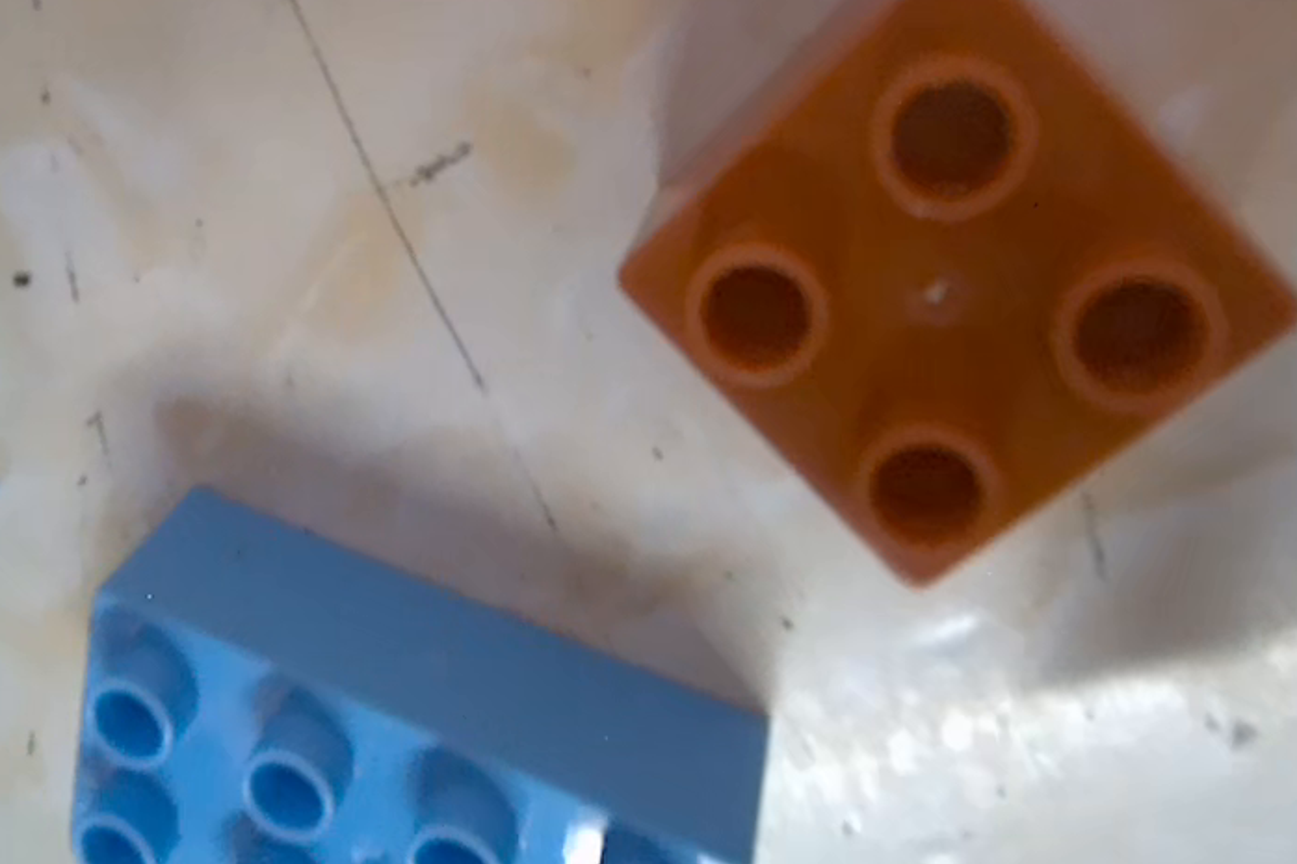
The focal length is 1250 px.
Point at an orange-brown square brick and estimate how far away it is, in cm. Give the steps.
Pixel: (957, 251)
Edges: (773, 88), (1115, 455)
Apparent size = √((1115 - 773)² + (455 - 88)²) = 502 px
Real size ≈ 3.2 cm
Depth = focal length · real size / apparent size = 1250 · 3.2 / 502 = 8.0 cm
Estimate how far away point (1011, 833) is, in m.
0.12
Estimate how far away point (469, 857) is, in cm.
11.3
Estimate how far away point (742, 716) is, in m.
0.12
